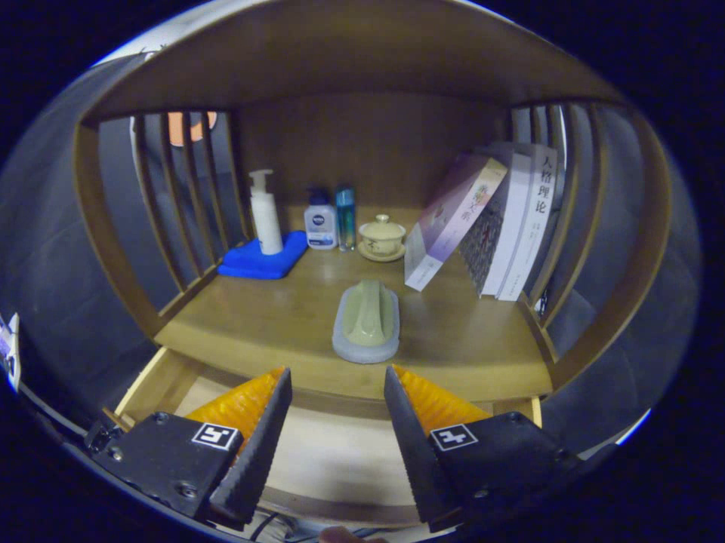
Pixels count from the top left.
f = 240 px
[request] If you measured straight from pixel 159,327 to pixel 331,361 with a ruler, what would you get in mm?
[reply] 265
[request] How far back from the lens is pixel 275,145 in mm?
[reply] 387
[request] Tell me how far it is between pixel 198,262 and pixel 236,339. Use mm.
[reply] 194
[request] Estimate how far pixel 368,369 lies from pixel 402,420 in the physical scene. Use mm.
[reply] 146
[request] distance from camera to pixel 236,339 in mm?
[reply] 262
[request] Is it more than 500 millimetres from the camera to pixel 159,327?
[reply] no
